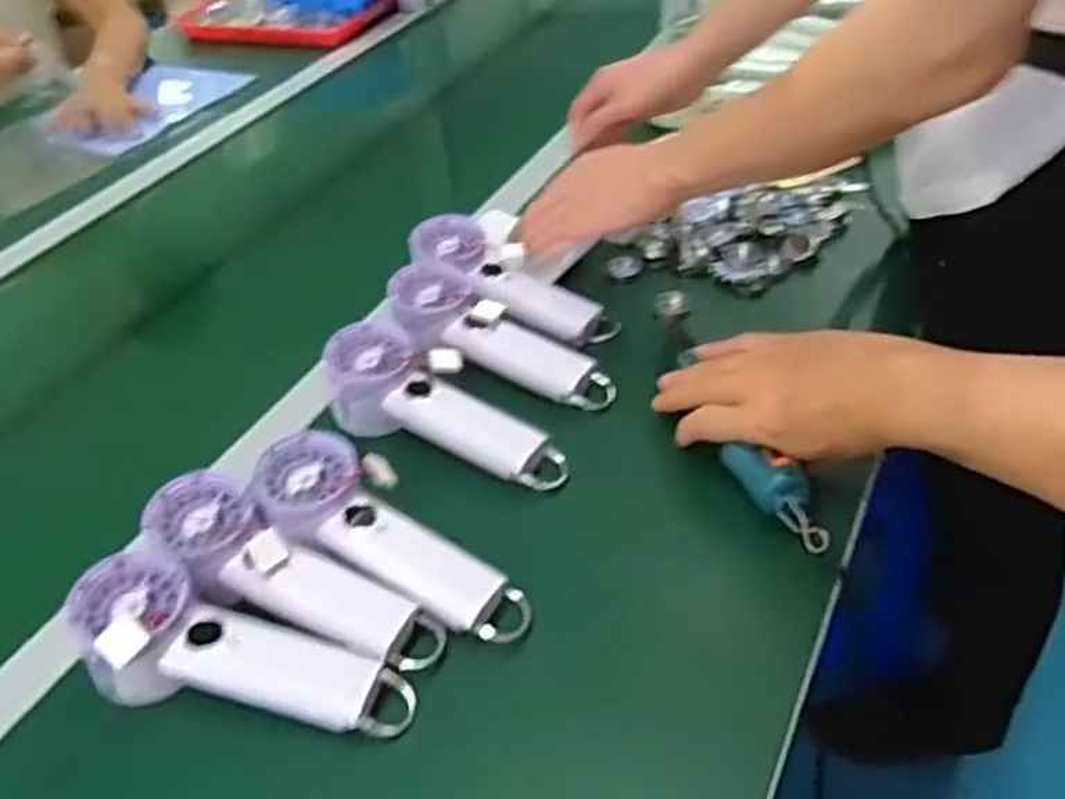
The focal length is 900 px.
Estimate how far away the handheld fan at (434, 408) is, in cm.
65.4
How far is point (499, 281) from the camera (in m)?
0.745
